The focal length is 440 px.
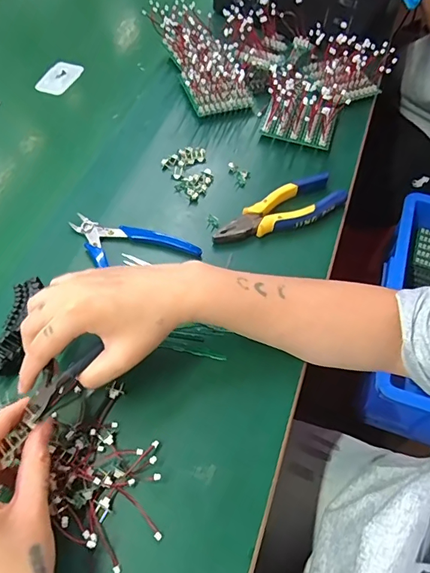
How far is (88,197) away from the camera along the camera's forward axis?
1.579 ft

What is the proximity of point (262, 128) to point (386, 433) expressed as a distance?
50.7 centimetres

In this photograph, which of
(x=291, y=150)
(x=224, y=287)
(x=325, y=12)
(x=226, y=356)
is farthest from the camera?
(x=325, y=12)

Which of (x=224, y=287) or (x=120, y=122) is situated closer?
(x=224, y=287)

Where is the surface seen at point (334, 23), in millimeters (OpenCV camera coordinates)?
(170, -376, 624)

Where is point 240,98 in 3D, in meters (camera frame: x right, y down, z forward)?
(0.033, -0.247, 0.574)

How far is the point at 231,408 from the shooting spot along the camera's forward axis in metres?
0.37

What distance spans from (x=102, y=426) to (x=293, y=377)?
0.17m

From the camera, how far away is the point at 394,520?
365 millimetres

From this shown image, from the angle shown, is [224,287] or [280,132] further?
[280,132]

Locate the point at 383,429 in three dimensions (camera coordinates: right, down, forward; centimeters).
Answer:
(26.6, 22.7, 69.2)

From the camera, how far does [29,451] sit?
285mm

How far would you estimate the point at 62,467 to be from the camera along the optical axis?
1.085 ft

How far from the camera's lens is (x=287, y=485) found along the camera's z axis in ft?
1.57

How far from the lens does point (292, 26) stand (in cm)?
60.7

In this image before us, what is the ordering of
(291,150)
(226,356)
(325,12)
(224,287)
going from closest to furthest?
(224,287)
(226,356)
(291,150)
(325,12)

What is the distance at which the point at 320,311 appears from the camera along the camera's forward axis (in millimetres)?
367

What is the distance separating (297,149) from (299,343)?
0.28 meters

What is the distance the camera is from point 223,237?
1.506ft

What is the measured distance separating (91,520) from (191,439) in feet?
0.30

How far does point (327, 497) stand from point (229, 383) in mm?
190

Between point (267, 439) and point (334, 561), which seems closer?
point (267, 439)

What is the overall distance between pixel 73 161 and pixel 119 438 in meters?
0.33
